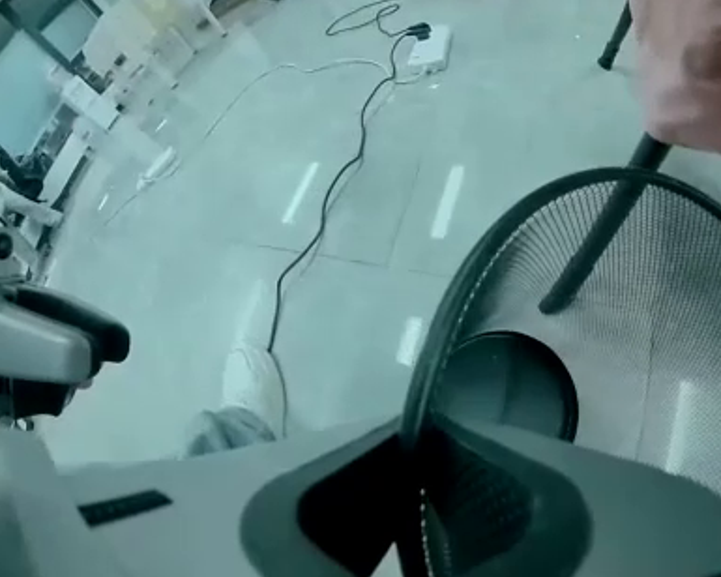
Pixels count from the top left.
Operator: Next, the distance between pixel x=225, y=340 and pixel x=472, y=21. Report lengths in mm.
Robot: 1058 mm
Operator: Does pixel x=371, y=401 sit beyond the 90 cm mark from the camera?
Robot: no
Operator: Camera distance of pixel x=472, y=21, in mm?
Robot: 602 mm
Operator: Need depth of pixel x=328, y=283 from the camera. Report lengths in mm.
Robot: 489 mm
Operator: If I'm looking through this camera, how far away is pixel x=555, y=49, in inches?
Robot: 18 in
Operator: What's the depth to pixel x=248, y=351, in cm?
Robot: 50 cm
